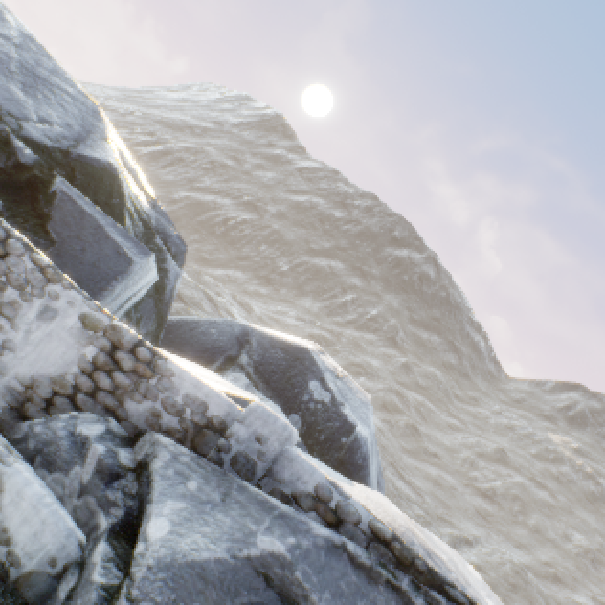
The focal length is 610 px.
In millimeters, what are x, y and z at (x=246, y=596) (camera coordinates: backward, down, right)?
(-6561, 2943, -499)

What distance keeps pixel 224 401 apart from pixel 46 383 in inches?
99.4

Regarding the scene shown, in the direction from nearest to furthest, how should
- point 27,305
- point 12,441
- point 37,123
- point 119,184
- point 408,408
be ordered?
point 12,441, point 27,305, point 37,123, point 119,184, point 408,408

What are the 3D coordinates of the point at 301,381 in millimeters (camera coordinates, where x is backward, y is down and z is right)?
(-18473, 2302, 122)

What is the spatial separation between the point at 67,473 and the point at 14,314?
2.83 metres

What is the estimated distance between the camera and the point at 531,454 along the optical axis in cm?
7013

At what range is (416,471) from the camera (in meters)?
47.2

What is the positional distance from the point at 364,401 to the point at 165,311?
6661 millimetres

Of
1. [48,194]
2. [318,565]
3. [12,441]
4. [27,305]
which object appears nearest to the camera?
[318,565]

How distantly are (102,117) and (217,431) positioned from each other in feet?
36.6

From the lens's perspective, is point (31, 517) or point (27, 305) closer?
point (31, 517)

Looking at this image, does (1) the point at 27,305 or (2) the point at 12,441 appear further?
(1) the point at 27,305

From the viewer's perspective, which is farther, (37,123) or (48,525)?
(37,123)

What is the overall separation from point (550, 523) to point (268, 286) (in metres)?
43.3

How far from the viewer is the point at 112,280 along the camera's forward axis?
13061 millimetres

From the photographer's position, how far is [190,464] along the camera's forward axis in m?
7.77

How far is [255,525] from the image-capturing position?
22.9 ft

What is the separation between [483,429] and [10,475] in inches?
2784

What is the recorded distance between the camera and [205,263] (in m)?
78.6

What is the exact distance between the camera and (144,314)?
18.1m

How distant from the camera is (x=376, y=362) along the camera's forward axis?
7060cm

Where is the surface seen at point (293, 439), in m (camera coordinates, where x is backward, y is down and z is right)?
(-8.59, 1.84, -0.04)

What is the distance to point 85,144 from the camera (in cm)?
1520
